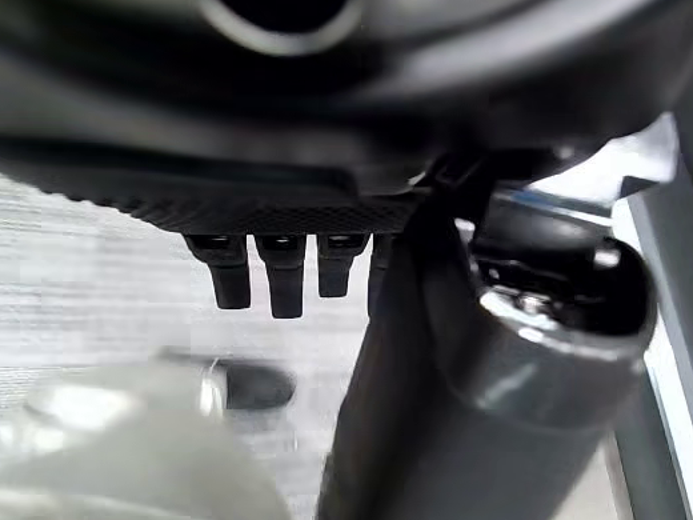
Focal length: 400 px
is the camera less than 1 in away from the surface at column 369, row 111 no
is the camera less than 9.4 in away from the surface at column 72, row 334 no
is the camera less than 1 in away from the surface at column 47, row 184 no
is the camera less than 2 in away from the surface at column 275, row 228 no
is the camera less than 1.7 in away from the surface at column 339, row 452 no
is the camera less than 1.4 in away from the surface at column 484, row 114 no
